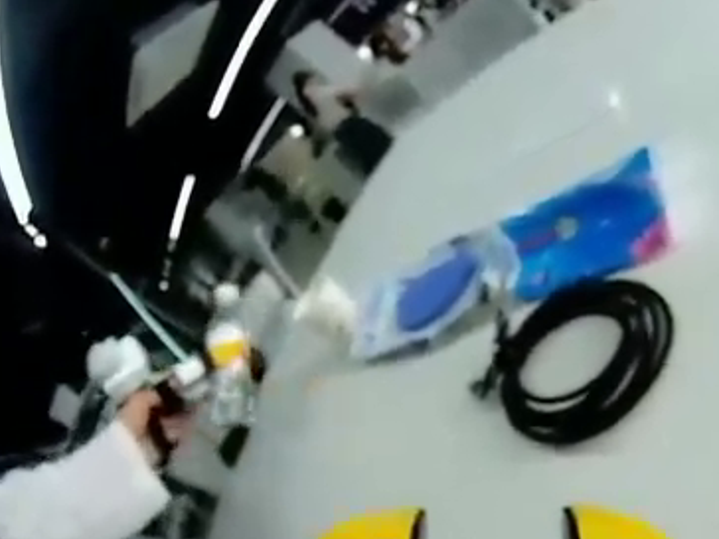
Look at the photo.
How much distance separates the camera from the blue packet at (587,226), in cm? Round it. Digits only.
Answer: 26
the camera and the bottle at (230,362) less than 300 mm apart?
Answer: no
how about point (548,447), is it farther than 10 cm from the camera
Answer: yes
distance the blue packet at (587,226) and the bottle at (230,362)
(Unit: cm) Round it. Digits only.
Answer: 41
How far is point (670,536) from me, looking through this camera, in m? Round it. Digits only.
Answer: 0.11
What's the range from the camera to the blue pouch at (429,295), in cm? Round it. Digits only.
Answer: 40
